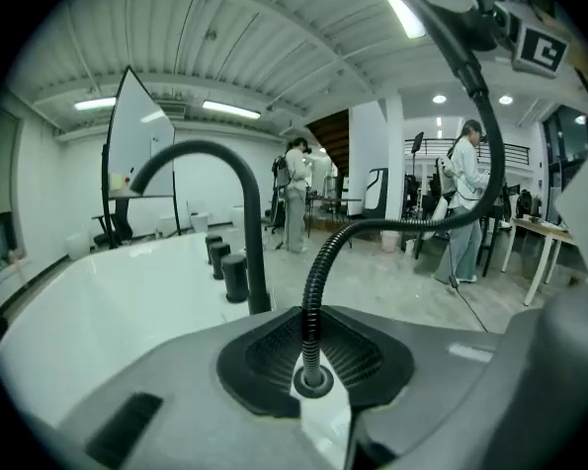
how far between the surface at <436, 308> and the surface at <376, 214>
207.7 cm
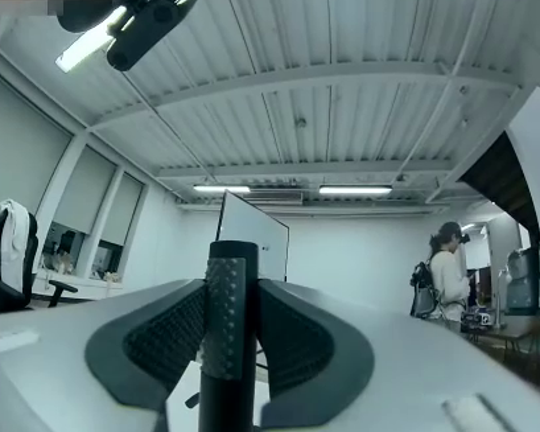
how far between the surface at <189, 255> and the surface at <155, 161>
230.5 cm
